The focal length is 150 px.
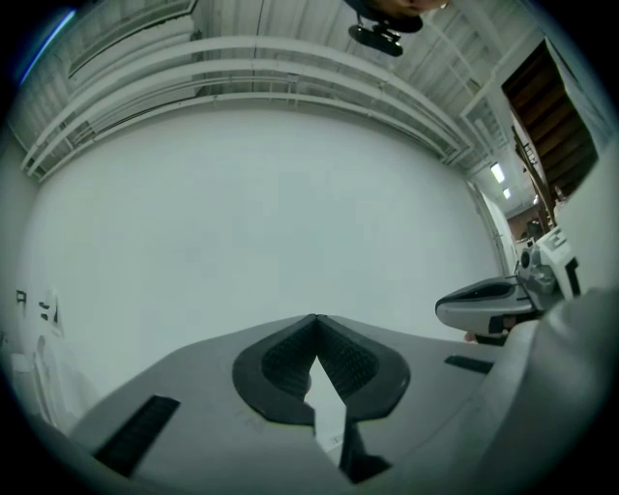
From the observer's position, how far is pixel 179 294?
38.4 cm

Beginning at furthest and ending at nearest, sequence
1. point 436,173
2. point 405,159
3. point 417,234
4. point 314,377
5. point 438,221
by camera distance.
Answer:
point 436,173, point 405,159, point 438,221, point 417,234, point 314,377

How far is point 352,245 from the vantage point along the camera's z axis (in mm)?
610

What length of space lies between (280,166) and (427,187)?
1.210 m

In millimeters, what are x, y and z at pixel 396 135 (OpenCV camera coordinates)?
(962, -1257, 1268)

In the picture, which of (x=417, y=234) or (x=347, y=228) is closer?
(x=347, y=228)

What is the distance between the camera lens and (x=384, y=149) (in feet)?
3.367

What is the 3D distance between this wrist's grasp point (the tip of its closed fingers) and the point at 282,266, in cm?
41.4

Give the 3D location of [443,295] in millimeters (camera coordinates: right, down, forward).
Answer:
(763, 278, 645)

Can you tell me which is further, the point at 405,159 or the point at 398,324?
the point at 405,159

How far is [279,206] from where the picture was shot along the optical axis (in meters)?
0.587

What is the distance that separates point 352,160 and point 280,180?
1.667 feet

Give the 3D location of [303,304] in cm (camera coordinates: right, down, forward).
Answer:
(-2.6, 19.7, 48.3)

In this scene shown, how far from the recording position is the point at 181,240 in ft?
1.444

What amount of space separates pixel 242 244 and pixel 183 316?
0.328 metres

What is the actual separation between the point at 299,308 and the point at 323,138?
3.345 feet

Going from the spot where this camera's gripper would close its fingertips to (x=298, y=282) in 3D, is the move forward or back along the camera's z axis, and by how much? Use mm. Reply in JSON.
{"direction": "forward", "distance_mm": 394}

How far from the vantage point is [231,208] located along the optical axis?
532 millimetres

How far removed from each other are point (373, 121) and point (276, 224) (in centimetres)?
162.0

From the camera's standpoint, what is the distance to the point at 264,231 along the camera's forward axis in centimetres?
53.5

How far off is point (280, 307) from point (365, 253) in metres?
0.409

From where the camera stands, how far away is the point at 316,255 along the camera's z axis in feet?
1.815

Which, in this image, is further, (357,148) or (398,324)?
(357,148)

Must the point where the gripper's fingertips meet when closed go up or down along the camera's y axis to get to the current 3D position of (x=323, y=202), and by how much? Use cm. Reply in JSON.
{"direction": "up", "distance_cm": 25.8}

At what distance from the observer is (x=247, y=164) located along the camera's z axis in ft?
2.046

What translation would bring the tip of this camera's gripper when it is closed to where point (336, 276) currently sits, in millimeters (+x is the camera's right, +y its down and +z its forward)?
(89, 61, 434)

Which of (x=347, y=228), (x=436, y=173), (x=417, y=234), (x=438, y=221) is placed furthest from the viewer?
(x=436, y=173)
